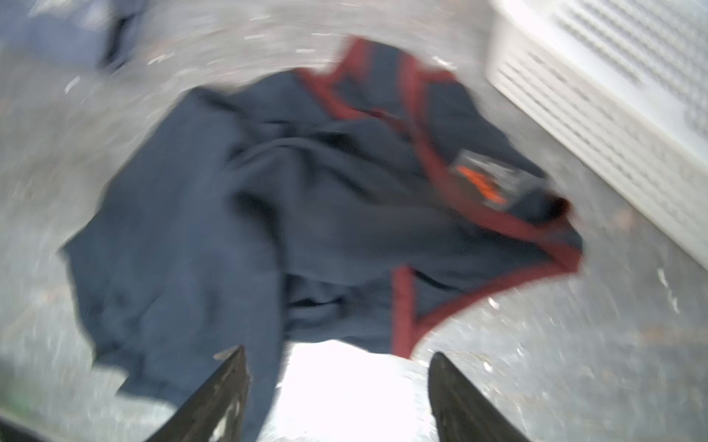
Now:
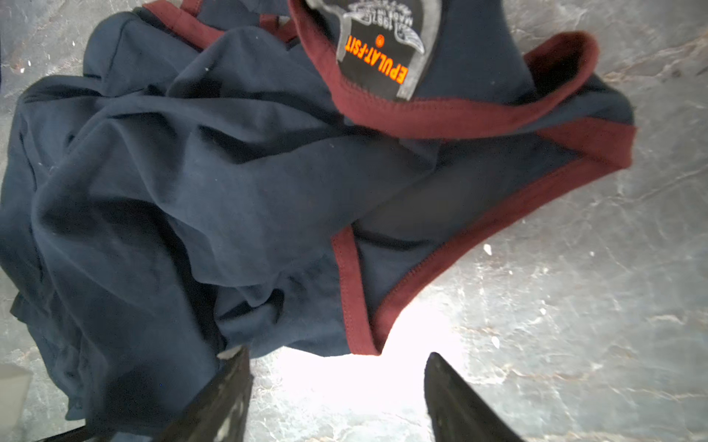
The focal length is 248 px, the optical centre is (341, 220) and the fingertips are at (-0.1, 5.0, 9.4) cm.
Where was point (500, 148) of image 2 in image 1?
[510, 241]
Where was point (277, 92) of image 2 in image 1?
[383, 162]
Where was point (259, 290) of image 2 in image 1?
[330, 291]
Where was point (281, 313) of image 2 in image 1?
[346, 311]
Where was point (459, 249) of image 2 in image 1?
[474, 296]
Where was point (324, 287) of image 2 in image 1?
[381, 300]
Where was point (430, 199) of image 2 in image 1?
[463, 259]
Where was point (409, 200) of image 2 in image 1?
[450, 256]
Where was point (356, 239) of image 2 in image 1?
[412, 274]
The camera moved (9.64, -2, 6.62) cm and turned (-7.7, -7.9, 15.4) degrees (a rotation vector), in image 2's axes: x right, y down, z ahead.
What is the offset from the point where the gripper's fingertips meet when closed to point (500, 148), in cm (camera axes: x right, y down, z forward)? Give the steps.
Match in image 1: (510, 241)
Lens distortion: small
With the camera's turn undone = (510, 241) rotated by (7.7, 7.9, -15.4) degrees = (562, 152)
Parallax in x = 562 - 500 = 62 px
Pixels from centre = 562 - 341 = 221 px
Depth = (focal length * move right - pixels from centre * move ahead) / parallax = (248 * 9.64 - 221 * 6.62) / 62 = (2390.72 - 1463.02) / 62 = 927.7 / 62 = 15.0 cm
Right of the camera ~ 9.7 cm
Down from the camera ~ -4.0 cm
Offset = (right, down, depth) - fingertips = (9.7, -4.0, 15.0) - (-0.1, 5.0, 9.4) = (9.8, -9.0, 5.6) cm
Between the fingers? no
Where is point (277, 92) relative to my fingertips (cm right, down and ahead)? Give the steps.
Match in image 1: (383, 162)
Lens distortion: small
With the camera's turn undone = (383, 162) rotated by (7.7, 7.9, -15.4) degrees = (398, 109)
Parallax in x = 398 - 277 = 121 px
Pixels from centre = 398 - 341 = 57 px
Depth = (focal length * move right - pixels from centre * move ahead) / parallax = (248 * 9.64 - 57 * 6.62) / 121 = (2390.72 - 377.34) / 121 = 2013.38 / 121 = 16.6 cm
Right of the camera ~ -4.3 cm
Down from the camera ~ -8.0 cm
Offset = (right, down, depth) - fingertips = (-4.3, -8.0, 16.6) - (-0.1, 5.0, 9.4) = (-4.2, -13.0, 7.2) cm
Between the fingers? no
